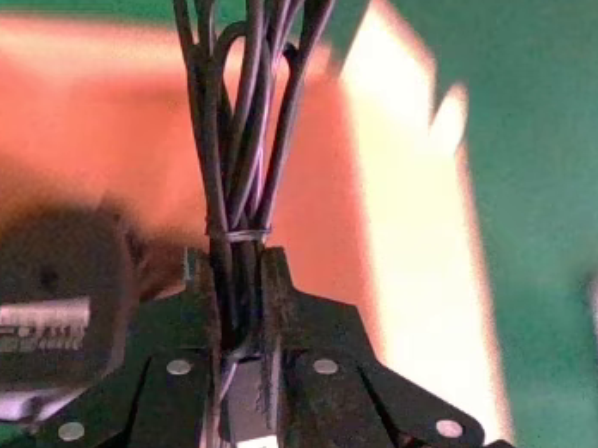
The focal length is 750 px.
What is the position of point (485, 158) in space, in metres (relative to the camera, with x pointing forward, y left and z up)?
(0.521, -0.120, 0.042)

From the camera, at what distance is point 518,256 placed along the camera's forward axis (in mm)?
517

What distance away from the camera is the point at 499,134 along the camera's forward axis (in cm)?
53.7

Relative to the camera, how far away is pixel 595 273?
0.56m

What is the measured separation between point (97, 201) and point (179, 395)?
0.830 ft

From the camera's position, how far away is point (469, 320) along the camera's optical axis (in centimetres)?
46.7

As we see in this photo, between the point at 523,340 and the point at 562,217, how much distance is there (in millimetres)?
104

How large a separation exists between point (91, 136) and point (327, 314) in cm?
25.0

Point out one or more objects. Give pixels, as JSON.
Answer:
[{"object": "mouse", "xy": [47, 309]}]

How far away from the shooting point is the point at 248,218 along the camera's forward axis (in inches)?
5.82

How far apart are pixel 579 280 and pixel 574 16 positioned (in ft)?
0.70

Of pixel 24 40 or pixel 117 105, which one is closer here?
pixel 24 40

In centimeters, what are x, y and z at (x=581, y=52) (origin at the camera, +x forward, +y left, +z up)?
(61.4, -21.1, 13.0)

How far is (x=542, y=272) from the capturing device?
52.7 cm

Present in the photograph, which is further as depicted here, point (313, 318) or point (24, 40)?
point (24, 40)

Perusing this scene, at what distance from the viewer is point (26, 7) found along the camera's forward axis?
1.155 ft

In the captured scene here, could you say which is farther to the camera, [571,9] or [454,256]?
[571,9]

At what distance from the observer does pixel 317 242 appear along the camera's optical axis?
0.39 metres
